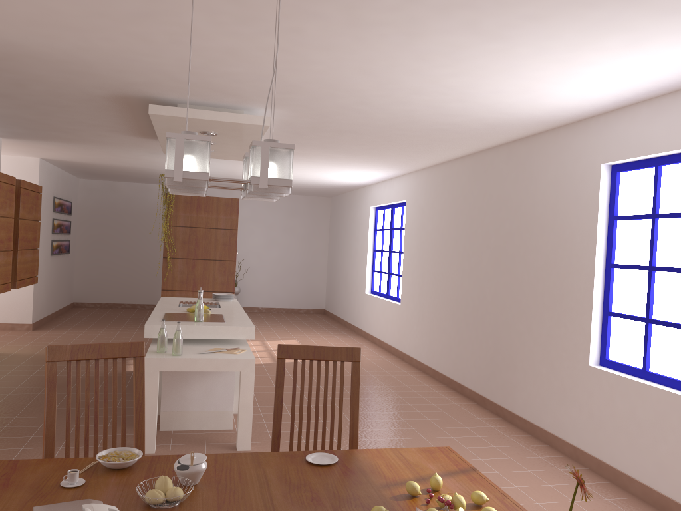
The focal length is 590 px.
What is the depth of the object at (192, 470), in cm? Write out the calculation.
Endpoints: (173, 466), (207, 466)
Real size ≈ 10.0 cm
Size in pixels = 207 - 173 = 34 px
Distance from the camera = focal length · real size / size in pixels = 590 · 10.0 / 34 = 173.5 cm
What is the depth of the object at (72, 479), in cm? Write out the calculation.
Endpoints: (60, 482), (85, 482)
Real size ≈ 7.0 cm
Size in pixels = 85 - 60 = 25 px
Distance from the camera = focal length · real size / size in pixels = 590 · 7.0 / 25 = 165.2 cm
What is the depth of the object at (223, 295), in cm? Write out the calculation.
Endpoints: (212, 294), (234, 295)
Real size ≈ 23.6 cm
Size in pixels = √((234 - 212)² + (295 - 294)²) = 22 px
Distance from the camera = focal length · real size / size in pixels = 590 · 23.6 / 22 = 632.9 cm
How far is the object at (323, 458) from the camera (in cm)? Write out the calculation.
Endpoints: (305, 458), (338, 458)
Real size ≈ 10.9 cm
Size in pixels = 338 - 305 = 33 px
Distance from the camera = focal length · real size / size in pixels = 590 · 10.9 / 33 = 194.9 cm
